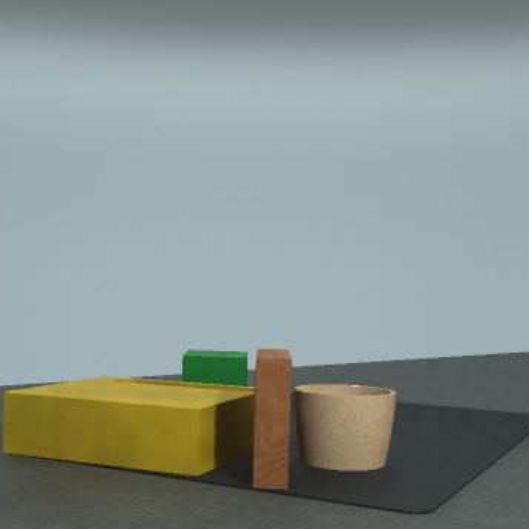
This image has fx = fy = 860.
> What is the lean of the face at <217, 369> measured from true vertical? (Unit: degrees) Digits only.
0
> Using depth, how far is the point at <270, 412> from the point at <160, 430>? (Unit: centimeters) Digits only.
7.7
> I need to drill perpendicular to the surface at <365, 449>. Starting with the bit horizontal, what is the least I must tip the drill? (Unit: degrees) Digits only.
9
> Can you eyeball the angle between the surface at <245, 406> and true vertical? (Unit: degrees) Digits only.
0
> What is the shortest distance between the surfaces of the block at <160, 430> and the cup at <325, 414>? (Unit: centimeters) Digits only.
3.3
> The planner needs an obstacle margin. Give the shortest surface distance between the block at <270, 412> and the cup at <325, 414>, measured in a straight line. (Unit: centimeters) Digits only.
0.5
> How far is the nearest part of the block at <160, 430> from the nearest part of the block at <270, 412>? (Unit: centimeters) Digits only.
1.3
